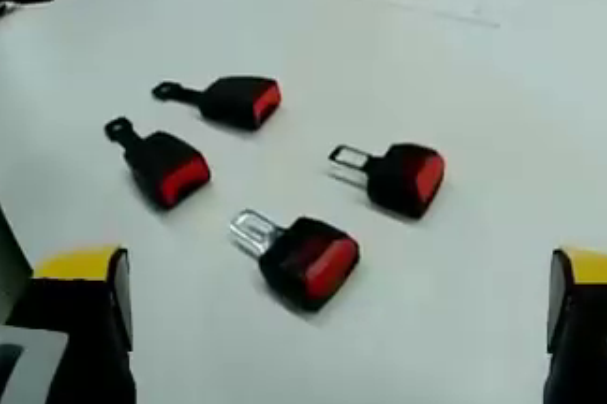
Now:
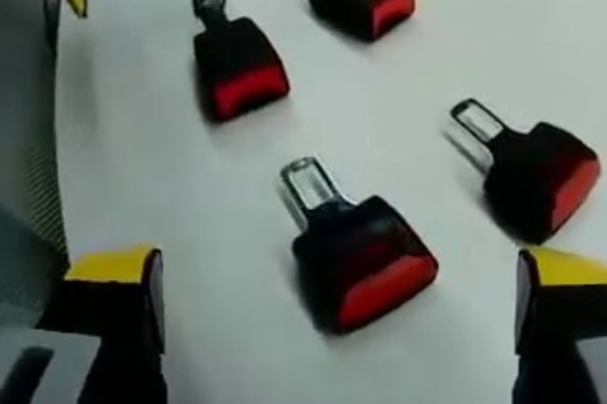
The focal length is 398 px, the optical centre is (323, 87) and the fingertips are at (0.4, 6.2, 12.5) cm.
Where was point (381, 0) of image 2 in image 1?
[257, 97]
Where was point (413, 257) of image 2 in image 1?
[340, 241]
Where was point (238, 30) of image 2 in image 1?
[156, 141]
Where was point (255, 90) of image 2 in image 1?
[188, 179]
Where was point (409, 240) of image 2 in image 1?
[333, 233]
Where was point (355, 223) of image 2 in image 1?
[293, 236]
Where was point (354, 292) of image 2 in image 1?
[312, 275]
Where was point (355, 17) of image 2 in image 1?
[239, 114]
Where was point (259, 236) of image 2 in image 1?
[226, 276]
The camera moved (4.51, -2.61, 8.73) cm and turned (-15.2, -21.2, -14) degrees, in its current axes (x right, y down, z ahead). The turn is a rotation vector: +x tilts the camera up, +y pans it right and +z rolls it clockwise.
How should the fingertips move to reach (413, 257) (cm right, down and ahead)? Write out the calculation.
In image 1: (340, 241)
Lens distortion: noticeable, but triangulation still works here
Corrected for the turn = (340, 241) rotated by (15.2, 21.2, 14) degrees = (463, 153)
Disparity in y = 153 − 257 = -104 px
Pixels from centre = 153 − 87 = 66 px
Depth = (focal length × move down − pixels from centre × move ahead) ÷ disparity = (398 × (-2.61) − 66 × 8.73) ÷ (-104) = (-1038.78 − 576.18) ÷ (-104) = -1614.96 ÷ (-104) = 15.5 cm
Right of the camera ≈ 3.8 cm
Down from the camera ≈ 7.3 cm
Offset = (right, down, depth) − fingertips = (3.8, 7.3, 15.5) − (0.4, 6.2, 12.5) = (3.4, 1.1, 3.0) cm
Is that point where the fingertips would close? no
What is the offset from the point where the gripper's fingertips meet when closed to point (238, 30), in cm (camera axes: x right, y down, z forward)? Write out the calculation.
In image 1: (156, 141)
Lens distortion: too large to triangulate
Estimated depth ≈ 26.6 cm
Right of the camera = (x − centre x) × depth ÷ focal length = (238 − 323) × 26.6 ÷ 398 = -5.7 cm
Down from the camera = (y − centre y) × depth ÷ focal length = (30 − 87) × 26.6 ÷ 398 = -3.8 cm
Offset = (right, down, depth) − fingertips = (-5.7, -3.8, 26.6) − (0.4, 6.2, 12.5) = (-6.1, -10.0, 14.1) cm
Is that point where the fingertips would close? no
